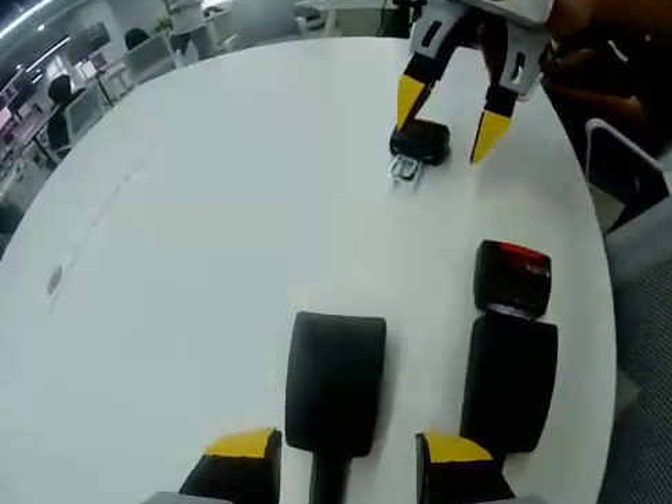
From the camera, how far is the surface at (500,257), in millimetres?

It's about 156 mm away.

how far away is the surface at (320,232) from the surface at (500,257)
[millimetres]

That's roughly 126 mm.

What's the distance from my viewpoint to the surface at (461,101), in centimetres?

It's 31.9 cm away.

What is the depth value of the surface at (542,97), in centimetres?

About 34.1 cm from the camera.

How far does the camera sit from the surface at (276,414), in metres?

Roughly 0.150 m from the viewpoint.

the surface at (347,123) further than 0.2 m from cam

Yes.

